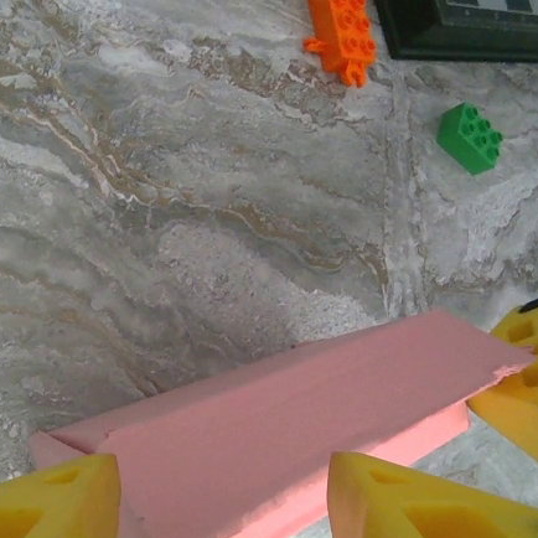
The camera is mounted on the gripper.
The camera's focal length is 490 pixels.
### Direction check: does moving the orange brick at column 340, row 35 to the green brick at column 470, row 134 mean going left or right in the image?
Right.

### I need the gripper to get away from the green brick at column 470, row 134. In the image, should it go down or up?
Down.

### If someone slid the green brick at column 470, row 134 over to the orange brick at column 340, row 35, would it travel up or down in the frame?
Up.

